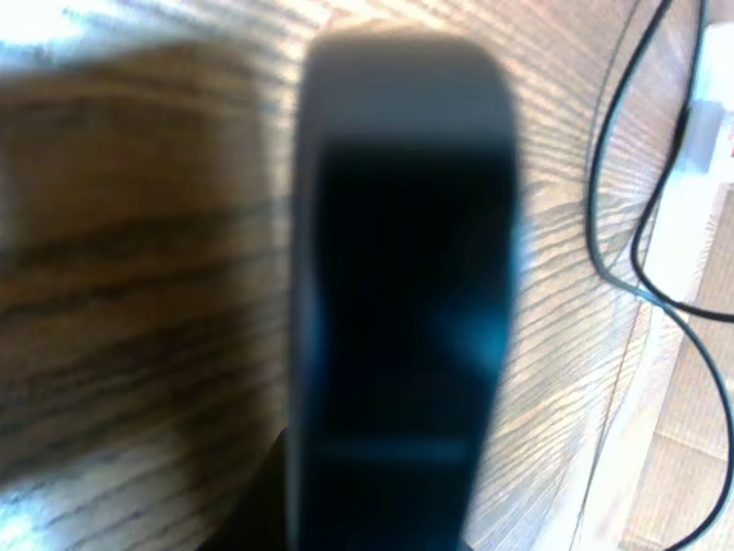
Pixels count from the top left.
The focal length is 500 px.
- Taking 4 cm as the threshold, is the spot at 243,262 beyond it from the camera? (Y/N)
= Y
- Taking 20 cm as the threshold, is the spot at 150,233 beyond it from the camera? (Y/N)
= N
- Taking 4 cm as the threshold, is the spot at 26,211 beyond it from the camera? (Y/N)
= Y
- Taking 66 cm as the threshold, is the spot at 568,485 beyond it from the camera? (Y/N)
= N
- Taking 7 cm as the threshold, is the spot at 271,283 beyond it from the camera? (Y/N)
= Y
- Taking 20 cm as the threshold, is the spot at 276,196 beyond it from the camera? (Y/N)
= N
